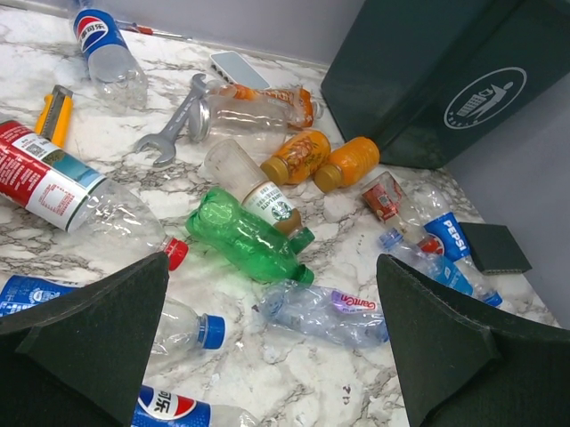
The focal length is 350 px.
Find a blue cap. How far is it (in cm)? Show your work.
Position in the image: (216, 324)
Opposite edges: (213, 348), (216, 315)
Size in the image = sqrt((216 - 213)^2 + (348 - 315)^2) = 33 px
True size: about 2.9 cm
Depth = focal length * true size / size in the image = 350 * 2.9 / 33 = 30.8 cm
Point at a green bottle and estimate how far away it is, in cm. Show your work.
Position in the image: (254, 246)
Opposite edges: (199, 206), (302, 283)
Size in the image = sqrt((302 - 199)^2 + (283 - 206)^2) = 129 px
True size: about 14.7 cm
Depth = focal length * true size / size in the image = 350 * 14.7 / 129 = 39.9 cm
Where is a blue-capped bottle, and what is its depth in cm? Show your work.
Position in the image: (118, 76)
Opposite edges: (87, 64), (125, 43)
Size in the image = sqrt((125 - 87)^2 + (64 - 43)^2) = 43 px
True size: about 5.4 cm
Depth = focal length * true size / size in the image = 350 * 5.4 / 43 = 44.0 cm
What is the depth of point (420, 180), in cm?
72.1
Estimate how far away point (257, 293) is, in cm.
40.5
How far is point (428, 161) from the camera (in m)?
0.713
